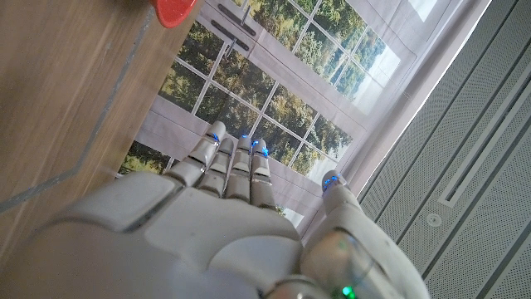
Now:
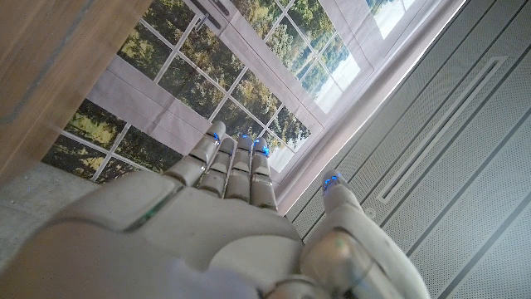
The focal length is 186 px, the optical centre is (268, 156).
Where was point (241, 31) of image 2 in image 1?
[269, 48]
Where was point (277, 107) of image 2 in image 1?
[313, 117]
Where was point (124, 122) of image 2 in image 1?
[168, 157]
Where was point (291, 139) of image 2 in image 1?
[332, 149]
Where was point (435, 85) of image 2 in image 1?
[488, 60]
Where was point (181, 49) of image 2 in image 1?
[213, 77]
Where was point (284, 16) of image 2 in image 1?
[311, 23]
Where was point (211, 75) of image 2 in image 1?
[243, 97]
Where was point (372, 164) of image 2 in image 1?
[424, 162]
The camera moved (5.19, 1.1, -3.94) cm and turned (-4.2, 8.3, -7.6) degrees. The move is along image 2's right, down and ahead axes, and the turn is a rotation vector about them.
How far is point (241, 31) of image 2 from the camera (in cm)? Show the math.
Match in image 1: (269, 48)
Lens distortion: small, but non-square pixels can throw off triangulation
Estimated depth ≈ 61.6 cm
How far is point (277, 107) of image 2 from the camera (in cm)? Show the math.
Match in image 1: (313, 117)
Lens distortion: small
Corrected for the turn = (313, 117) rotated by (4.2, -8.3, 7.6) degrees = (291, 108)
Shift in x = 291 - 277 = 14 px
Pixels from centre = 291 - 268 = 23 px
Depth = (focal length × move right - pixels from centre × move ahead) / shift = (186 × 5.19 - 23 × (-3.94)) / 14 = (965.34 - (-90.62)) / 14 = 1055.96 / 14 = 75.4 cm
